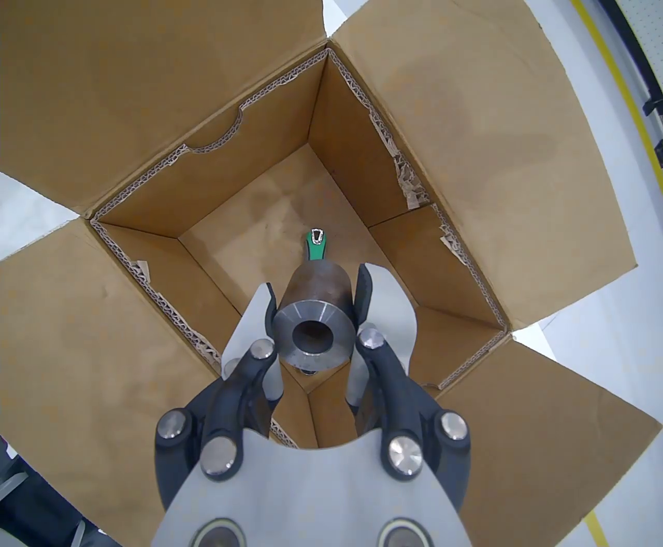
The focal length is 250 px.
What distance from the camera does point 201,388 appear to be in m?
0.19

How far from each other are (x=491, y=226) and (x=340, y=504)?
23.1 centimetres

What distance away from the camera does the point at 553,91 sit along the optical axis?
165 millimetres

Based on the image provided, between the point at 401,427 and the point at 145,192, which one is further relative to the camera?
the point at 145,192

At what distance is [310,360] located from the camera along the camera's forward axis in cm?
11.1

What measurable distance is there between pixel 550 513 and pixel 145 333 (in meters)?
0.29

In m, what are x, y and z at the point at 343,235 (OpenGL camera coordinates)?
(0.034, 0.057, -0.363)

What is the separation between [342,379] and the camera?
0.35 metres

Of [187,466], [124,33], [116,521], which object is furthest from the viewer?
[116,521]

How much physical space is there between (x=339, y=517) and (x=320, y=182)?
35.1 cm

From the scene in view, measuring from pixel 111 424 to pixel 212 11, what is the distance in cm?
26.6

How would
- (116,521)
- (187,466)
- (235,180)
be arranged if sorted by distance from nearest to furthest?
(187,466), (116,521), (235,180)

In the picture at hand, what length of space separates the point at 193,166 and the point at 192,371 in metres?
0.17

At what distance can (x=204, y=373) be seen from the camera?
196mm

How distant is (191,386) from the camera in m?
0.19

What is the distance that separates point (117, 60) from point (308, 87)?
0.482ft

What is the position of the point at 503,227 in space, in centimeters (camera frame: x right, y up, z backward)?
(15.9, 4.2, -20.6)

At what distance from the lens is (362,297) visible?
4.24 inches

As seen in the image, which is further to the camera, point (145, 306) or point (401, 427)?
point (145, 306)

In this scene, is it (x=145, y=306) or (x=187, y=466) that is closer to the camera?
(x=187, y=466)

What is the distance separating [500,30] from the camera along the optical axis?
6.20 inches

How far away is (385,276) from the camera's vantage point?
110 mm

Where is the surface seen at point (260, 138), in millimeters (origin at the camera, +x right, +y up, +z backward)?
(-58, 137, -245)
